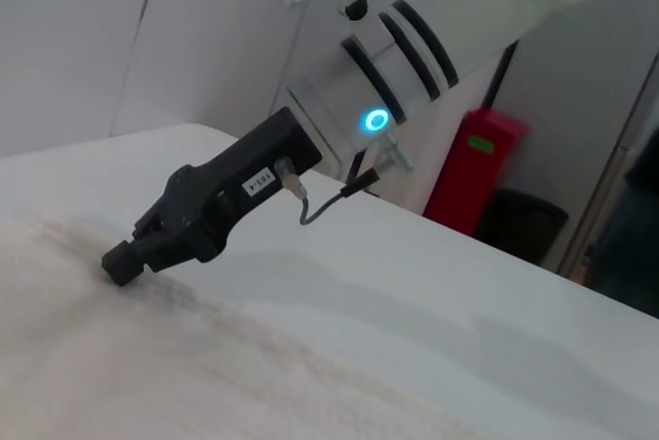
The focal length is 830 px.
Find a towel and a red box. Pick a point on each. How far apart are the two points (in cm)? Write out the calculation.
Towel: pixel (17, 402), depth ~ 37.9 cm
Red box: pixel (491, 136), depth ~ 254.7 cm
Offset across the image ~ 89.9 cm
Depth offset = 254.7 - 37.9 = 216.8 cm
Total distance = sqrt(offset across the image**2 + depth offset**2) = sqrt(89.9**2 + 216.8**2) = 234.7 cm
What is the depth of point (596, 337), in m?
0.682
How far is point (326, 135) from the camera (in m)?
0.453
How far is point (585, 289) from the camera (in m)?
0.792
